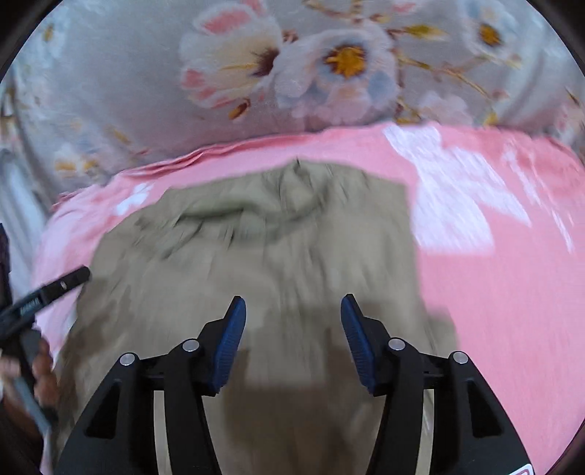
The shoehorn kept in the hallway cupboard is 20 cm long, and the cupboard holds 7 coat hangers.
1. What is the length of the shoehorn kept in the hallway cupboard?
The shoehorn is 20 cm long.
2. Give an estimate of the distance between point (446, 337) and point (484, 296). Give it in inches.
3.0 inches
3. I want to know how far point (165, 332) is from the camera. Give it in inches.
7.1 inches
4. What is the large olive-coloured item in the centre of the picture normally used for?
Being worn as clothing
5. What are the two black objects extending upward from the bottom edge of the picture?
The gripper's fingers
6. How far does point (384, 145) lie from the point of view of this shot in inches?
13.1 inches
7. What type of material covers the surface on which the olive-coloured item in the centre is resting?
Fabric
